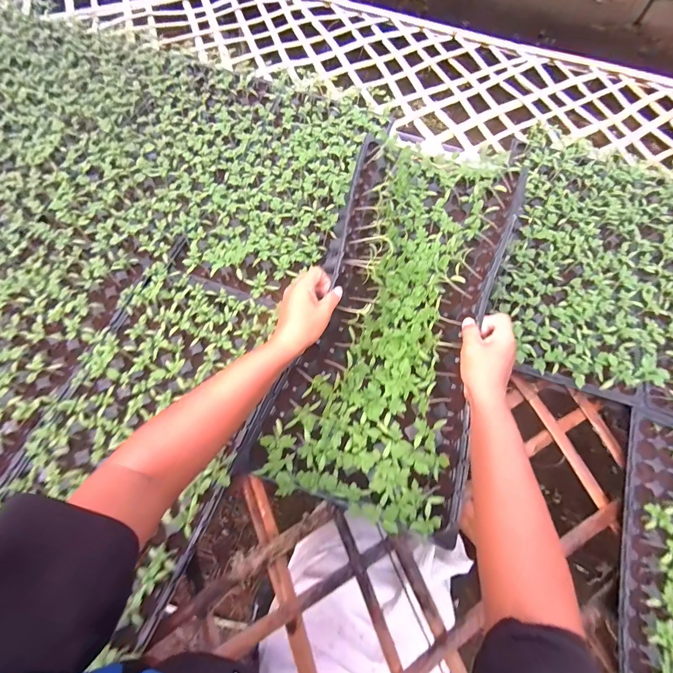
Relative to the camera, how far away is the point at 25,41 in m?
0.793

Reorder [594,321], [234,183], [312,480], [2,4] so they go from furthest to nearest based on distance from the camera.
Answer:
[2,4] > [234,183] > [594,321] > [312,480]

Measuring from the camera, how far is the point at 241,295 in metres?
0.616

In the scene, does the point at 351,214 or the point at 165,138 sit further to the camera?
the point at 165,138

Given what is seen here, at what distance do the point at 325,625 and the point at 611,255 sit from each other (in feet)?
3.173

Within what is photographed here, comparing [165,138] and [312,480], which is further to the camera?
[165,138]

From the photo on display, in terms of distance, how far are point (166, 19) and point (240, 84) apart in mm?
592

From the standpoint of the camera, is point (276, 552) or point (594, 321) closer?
point (276, 552)

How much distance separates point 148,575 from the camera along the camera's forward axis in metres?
0.412

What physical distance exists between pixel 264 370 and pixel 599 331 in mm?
571

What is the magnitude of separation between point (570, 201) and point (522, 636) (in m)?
0.741

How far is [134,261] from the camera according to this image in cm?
60.7

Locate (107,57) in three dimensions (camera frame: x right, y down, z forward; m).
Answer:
(-0.540, -0.657, 0.783)

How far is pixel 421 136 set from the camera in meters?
0.894

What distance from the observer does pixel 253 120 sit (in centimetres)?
75.2

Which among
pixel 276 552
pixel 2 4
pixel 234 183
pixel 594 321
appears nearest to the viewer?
pixel 276 552

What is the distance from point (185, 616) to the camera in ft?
1.491

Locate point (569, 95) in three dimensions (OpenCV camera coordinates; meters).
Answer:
(0.704, -0.730, 1.006)

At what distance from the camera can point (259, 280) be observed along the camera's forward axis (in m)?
0.560

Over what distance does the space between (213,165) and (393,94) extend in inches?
23.74

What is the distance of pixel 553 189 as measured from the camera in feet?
2.263

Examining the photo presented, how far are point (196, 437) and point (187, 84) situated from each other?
0.851m

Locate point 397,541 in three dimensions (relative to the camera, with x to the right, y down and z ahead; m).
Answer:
(0.095, 0.317, 0.514)
